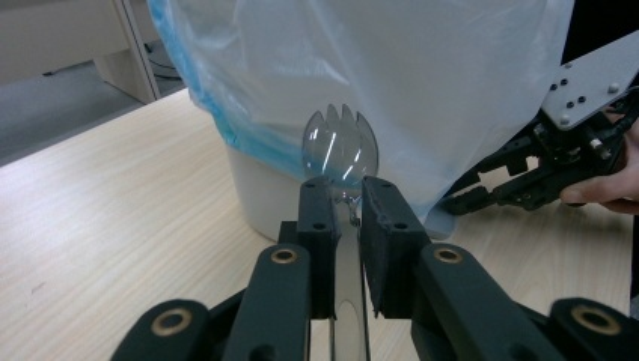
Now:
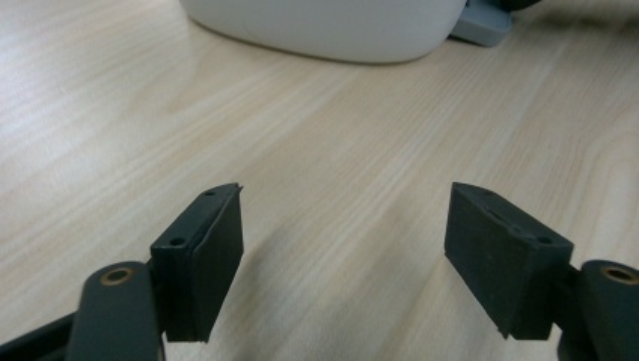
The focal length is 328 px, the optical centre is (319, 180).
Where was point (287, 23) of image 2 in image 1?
hidden
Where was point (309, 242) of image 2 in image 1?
out of view
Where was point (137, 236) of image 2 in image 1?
out of view
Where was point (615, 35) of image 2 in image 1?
[524, 223]
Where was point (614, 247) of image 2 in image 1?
out of view
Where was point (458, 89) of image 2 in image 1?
hidden
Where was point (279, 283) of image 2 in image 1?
out of view
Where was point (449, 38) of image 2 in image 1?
hidden
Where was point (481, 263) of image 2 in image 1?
on the gripper
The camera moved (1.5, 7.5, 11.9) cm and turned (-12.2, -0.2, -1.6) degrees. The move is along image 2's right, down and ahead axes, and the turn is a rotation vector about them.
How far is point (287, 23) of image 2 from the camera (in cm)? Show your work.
Same point in image 1: hidden, so can't triangulate
Estimated depth ≈ 17.3 cm
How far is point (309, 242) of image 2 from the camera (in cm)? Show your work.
Same point in image 1: out of view, so can't triangulate
Estimated depth ≈ 12.1 cm
